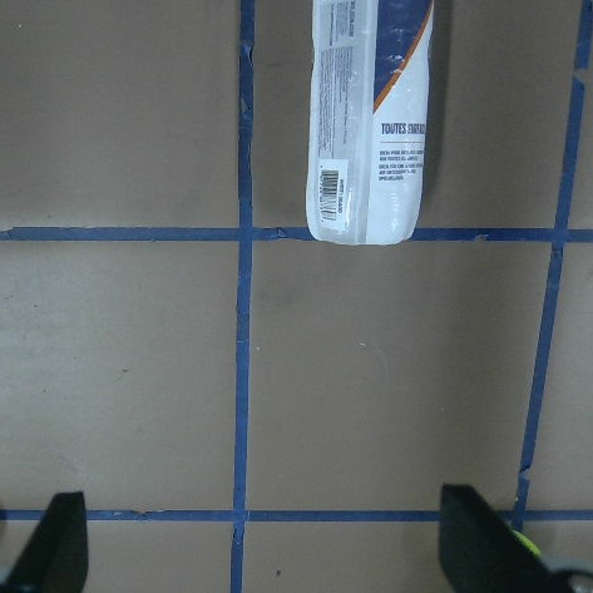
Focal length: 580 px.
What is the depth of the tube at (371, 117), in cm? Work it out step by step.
Physical size ≈ 7.2 cm
Edge pixels: (310, 115), (426, 119)
Size in the image = √((426 − 310)² + (119 − 115)²) = 116 px
Depth = focal length × physical size / size in the image = 580 × 7.2 / 116 = 36.0 cm
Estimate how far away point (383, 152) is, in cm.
35.3
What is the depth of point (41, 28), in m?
0.40
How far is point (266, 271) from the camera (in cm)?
44.4
